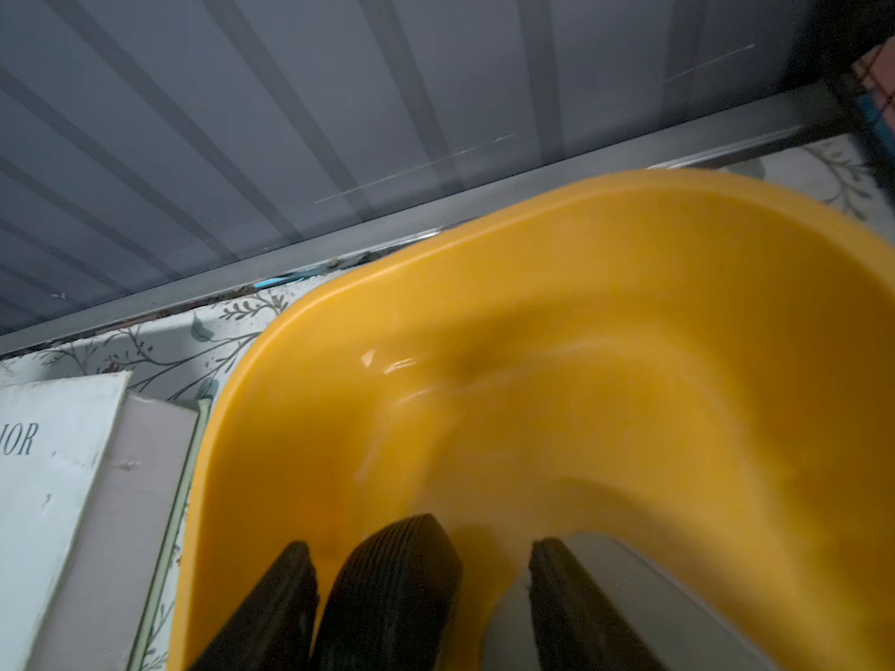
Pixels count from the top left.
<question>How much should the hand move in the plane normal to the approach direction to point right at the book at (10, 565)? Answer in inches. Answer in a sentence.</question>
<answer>In the gripper frame, pointing the fingers straight at the book at (10, 565) calls for a shift of 6.4 inches to the left and 2.5 inches down.</answer>
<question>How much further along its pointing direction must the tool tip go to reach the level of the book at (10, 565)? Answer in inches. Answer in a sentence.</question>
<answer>The remaining forward travel before the fingers are even with the book at (10, 565) is 1.6 inches.</answer>
